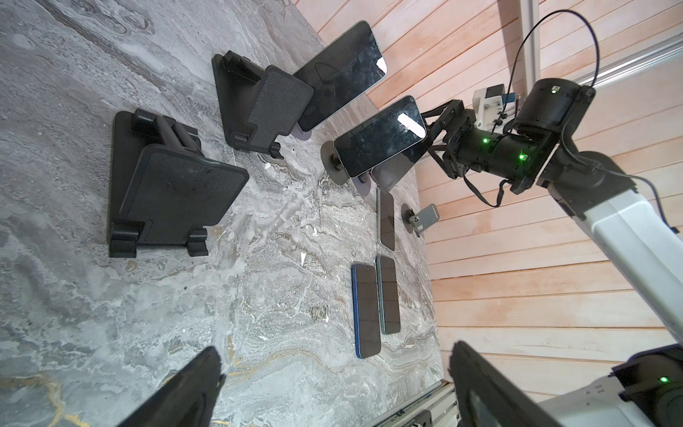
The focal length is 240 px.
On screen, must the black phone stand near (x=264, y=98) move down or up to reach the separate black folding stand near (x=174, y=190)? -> down
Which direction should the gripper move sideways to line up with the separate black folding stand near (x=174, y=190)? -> left
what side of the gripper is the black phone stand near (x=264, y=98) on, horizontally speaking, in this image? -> left
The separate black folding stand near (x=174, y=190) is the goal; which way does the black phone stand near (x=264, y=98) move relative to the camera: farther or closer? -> closer
